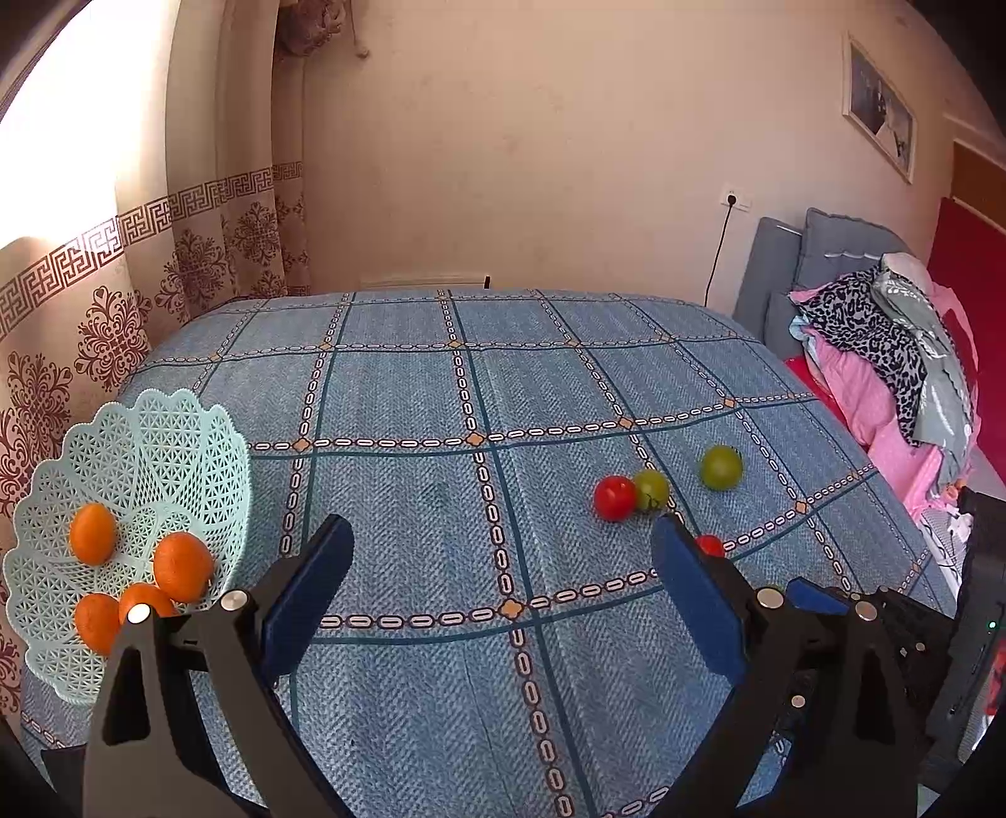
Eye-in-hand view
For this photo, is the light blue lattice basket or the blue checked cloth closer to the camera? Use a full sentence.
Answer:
The light blue lattice basket and the blue checked cloth differ in depth, and the closer of them is the blue checked cloth.
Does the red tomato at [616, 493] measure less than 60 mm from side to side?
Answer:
Yes.
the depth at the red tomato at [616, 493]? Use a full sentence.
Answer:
Along the camera's viewing axis, the red tomato at [616, 493] is 227 mm out.
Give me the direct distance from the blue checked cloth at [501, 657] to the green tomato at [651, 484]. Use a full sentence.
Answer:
In the real scene, the blue checked cloth at [501, 657] and the green tomato at [651, 484] are separated by 142 mm, point to point.
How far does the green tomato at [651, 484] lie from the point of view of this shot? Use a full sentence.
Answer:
The photo places the green tomato at [651, 484] at a depth of 236 mm.
